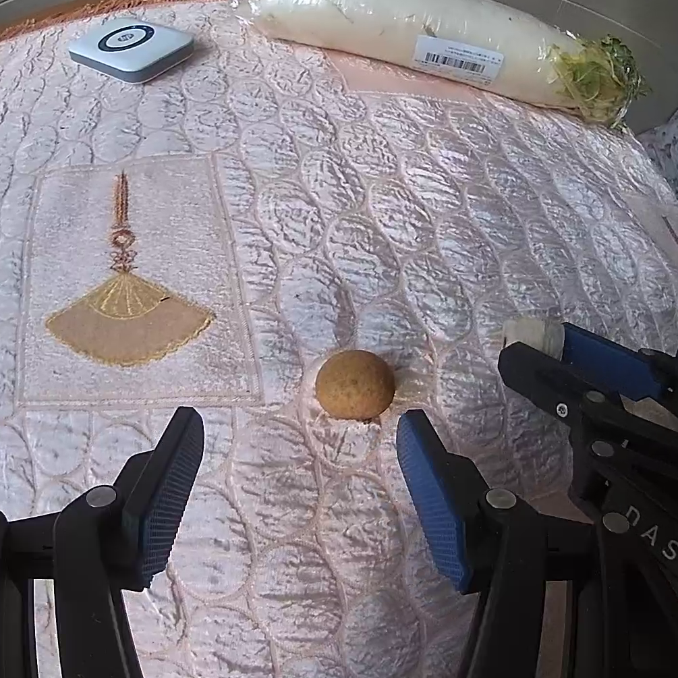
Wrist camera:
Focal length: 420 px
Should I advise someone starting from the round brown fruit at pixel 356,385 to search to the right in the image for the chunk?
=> yes
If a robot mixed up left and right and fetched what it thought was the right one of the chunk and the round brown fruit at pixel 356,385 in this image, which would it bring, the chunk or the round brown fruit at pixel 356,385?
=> the round brown fruit
